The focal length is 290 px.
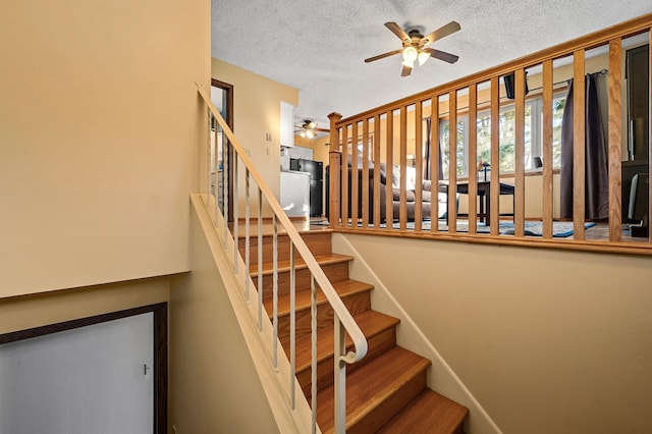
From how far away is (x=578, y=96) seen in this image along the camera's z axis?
133 centimetres

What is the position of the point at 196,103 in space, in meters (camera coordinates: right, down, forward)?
(-0.85, -0.75, 1.91)

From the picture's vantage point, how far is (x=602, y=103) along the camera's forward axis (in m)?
3.65

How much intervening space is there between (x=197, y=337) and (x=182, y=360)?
0.36 m

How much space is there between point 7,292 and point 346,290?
1.80m

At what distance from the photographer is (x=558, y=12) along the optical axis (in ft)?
9.56

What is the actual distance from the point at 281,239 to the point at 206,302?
722 millimetres

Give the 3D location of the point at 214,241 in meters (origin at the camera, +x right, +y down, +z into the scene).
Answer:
(-0.65, 0.15, 1.69)

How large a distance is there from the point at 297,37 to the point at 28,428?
4.56 meters

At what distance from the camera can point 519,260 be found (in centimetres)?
152

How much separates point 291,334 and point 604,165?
449cm

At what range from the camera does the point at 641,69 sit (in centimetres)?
223

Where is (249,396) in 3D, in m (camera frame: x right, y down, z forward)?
(-0.35, 0.81, 1.31)

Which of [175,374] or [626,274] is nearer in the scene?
[626,274]

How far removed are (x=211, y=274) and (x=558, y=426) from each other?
194cm

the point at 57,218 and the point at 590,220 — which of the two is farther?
the point at 590,220

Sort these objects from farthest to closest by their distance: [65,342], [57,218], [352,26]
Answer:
[352,26]
[65,342]
[57,218]

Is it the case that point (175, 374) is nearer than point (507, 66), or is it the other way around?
point (507, 66)

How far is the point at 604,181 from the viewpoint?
136 inches

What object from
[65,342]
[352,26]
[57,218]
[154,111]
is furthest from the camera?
[352,26]

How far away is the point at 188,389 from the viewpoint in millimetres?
1896

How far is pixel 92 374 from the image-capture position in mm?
2637

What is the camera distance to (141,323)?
240 centimetres
